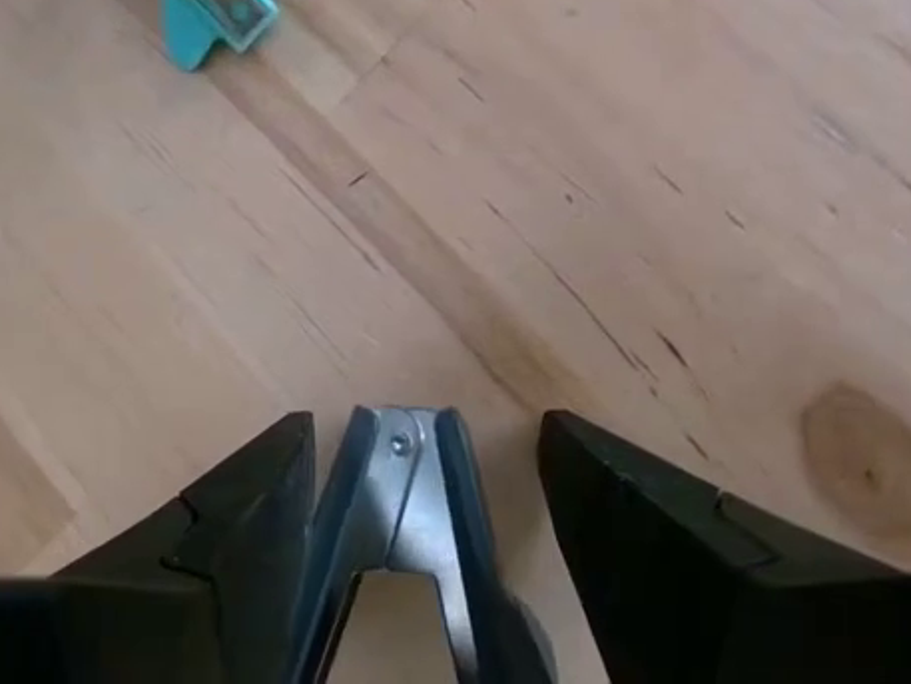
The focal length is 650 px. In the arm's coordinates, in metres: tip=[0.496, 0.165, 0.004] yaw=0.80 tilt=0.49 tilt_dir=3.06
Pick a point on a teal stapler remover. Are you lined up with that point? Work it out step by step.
Teal stapler remover: pixel (216, 2)
Spot straight below the gripper: (441, 435)
Error right in the picture ≈ -0.043 m
Error up in the picture ≈ 0.078 m
Picture right, in the arm's axes = (cos(yaw), sin(yaw)) = (cos(0.80), sin(0.80)) = (0.697, 0.717)
Picture up, in the arm's axes = (-sin(yaw), cos(yaw)) = (-0.717, 0.697)
Move = error right × picture right + error up × picture up = -0.043 × (0.697, 0.717) + 0.078 × (-0.717, 0.697) = (-0.086, 0.024) m
Goal = tip + move = (0.496, 0.165) + (-0.086, 0.024) = (0.410, 0.189) m
Length of the move = √((-0.086)² + 0.024²) = 0.089 m
Lined up (within 0.02 m)? 0.089 ≥ 0.02, so no
